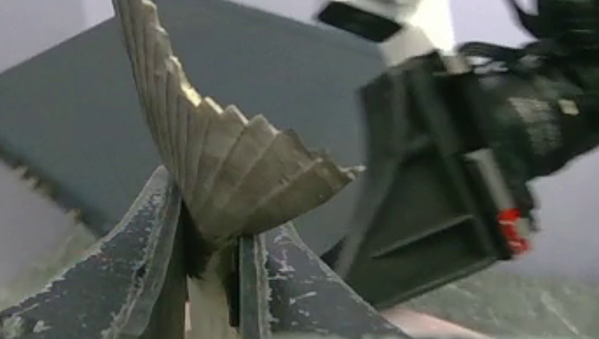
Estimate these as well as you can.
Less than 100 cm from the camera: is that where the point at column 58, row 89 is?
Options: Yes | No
Yes
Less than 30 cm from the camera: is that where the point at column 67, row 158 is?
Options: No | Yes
No
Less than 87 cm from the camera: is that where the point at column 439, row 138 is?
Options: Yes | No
Yes
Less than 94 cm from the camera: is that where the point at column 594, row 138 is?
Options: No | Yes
Yes
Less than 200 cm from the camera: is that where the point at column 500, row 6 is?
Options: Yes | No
Yes
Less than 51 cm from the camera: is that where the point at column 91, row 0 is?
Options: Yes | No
No
